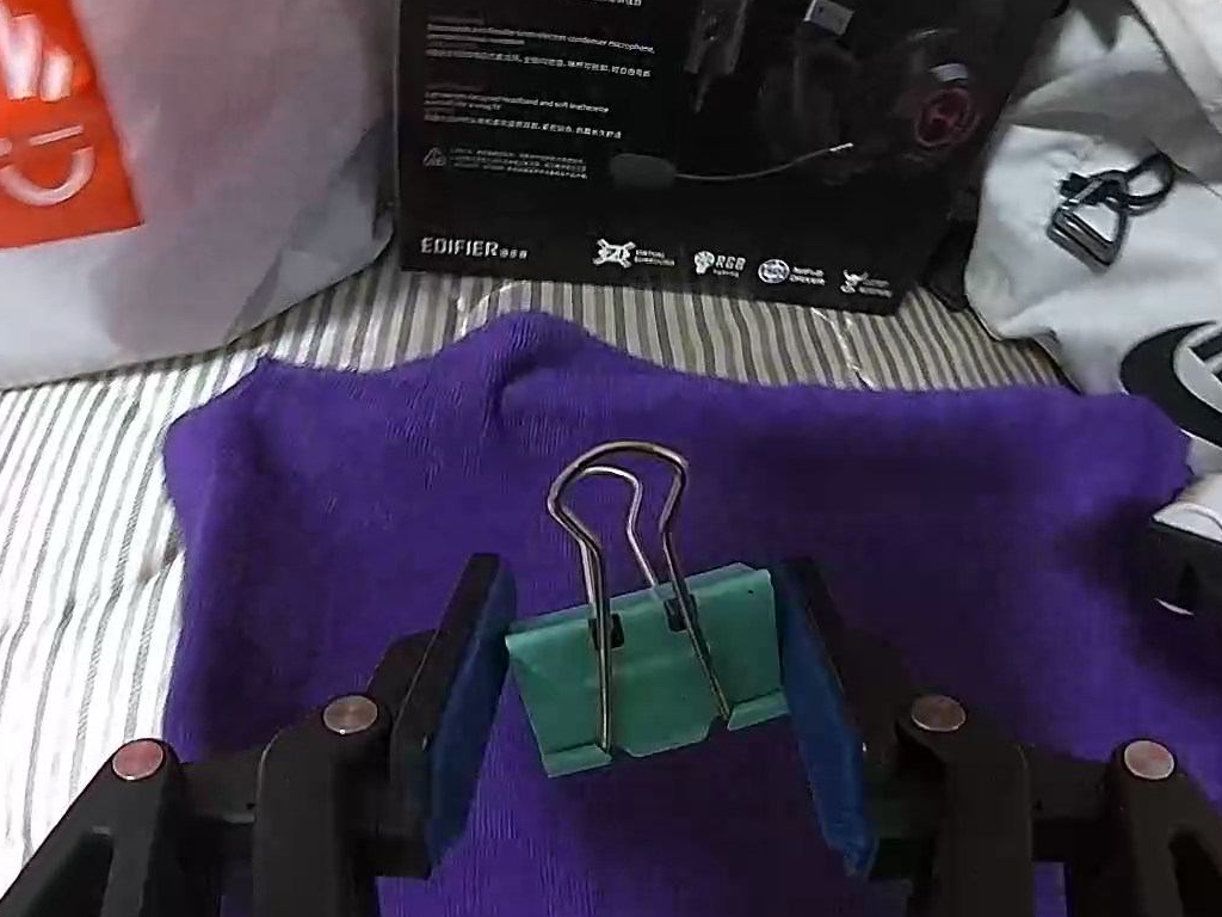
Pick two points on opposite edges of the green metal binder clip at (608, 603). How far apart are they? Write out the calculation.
True size ≈ 3.7 cm
Endpoints: (511, 628), (751, 568)
Size in pixels = √((751 - 511)² + (628 - 568)²) = 247 px
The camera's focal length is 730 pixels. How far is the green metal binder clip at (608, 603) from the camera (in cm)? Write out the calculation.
Depth = focal length · true size / size in pixels = 730 · 3.7 / 247 = 10.9 cm
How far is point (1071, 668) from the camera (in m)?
0.203
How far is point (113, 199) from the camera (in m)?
0.142
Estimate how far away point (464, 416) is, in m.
0.189
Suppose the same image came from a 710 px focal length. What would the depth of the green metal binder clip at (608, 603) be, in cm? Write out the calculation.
Depth = focal length · true size / size in pixels = 710 · 3.7 / 247 = 10.6 cm
